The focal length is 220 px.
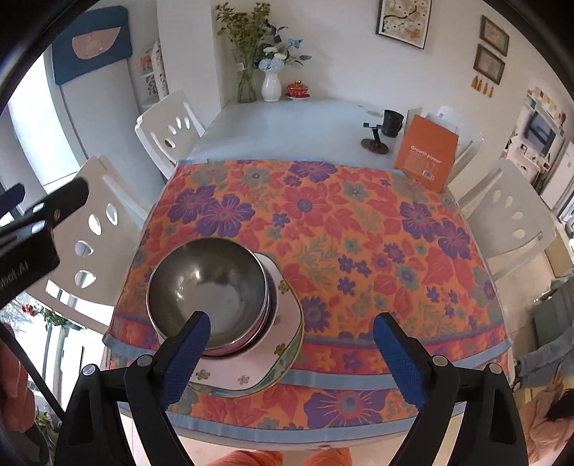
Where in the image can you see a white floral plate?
(283, 312)

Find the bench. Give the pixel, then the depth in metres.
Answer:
[287,122], 0.637 metres

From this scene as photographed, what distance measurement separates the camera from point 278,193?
0.407 metres

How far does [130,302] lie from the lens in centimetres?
27.1

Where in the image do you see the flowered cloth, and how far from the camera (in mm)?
[359,222], 371 mm

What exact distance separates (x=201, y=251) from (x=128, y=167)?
103.5 centimetres

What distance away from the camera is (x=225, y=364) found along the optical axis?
0.679ft

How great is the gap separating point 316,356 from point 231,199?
0.996ft

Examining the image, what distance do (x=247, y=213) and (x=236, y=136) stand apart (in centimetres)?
34.7

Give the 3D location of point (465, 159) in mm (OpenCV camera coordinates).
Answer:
(666, -357, 580)

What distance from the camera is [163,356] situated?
2.75 inches

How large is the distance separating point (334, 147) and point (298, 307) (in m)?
0.469

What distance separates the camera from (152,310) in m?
0.157

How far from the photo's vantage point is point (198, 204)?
1.280 ft

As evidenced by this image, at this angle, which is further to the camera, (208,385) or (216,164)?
(216,164)

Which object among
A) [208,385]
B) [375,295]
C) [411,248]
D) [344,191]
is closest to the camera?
[208,385]

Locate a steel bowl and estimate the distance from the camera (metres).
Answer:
(208, 283), 0.201 metres

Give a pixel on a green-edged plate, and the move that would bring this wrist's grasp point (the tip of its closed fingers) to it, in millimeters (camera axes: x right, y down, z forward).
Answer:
(287, 362), offset (-3, 79, 87)

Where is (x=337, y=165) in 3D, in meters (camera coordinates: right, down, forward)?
(0.112, -0.201, 0.470)

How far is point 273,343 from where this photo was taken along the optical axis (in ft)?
0.713

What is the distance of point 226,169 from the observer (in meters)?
0.452

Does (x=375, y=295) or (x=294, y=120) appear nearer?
(x=375, y=295)
